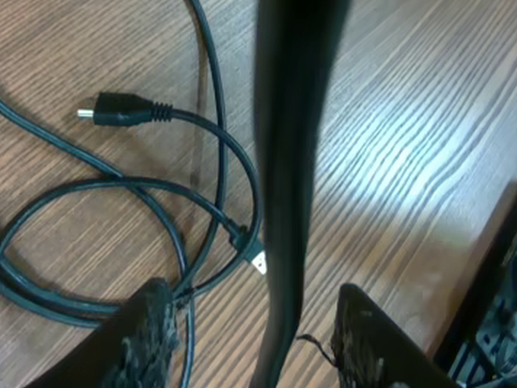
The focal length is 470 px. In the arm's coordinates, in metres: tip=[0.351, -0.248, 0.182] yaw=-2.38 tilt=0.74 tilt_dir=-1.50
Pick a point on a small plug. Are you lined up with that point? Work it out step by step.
Small plug: pixel (122, 109)
Where the gripper would land if lowered vertically: (82, 215)
Error right in the image: about 0.014 m
Error up in the image: about 0.058 m
Image right, in the arm's axes = (cos(yaw), sin(yaw)) = (cos(-2.38), sin(-2.38)) = (-0.724, -0.690)
Image up, in the arm's axes = (-sin(yaw), cos(yaw)) = (0.690, -0.724)
Move = error right * image right + error up * image up = 0.014 * (-0.724, -0.690) + 0.058 * (0.690, -0.724) = (0.030, -0.052) m
Target = tip + move = (0.351, -0.248) + (0.030, -0.052) = (0.381, -0.300) m
Length of the move = sqrt(0.030^2 + (-0.052)^2) = 0.060 m
Lined up (within 0.02 m)? 0.060 >= 0.02, so no
